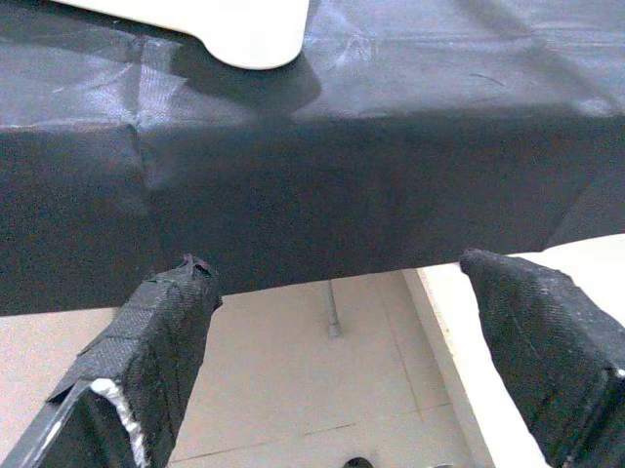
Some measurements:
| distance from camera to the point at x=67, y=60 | 23 cm |
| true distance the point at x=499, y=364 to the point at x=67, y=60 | 26 cm |
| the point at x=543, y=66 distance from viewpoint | 28 cm |
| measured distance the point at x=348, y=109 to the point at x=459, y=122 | 7 cm |
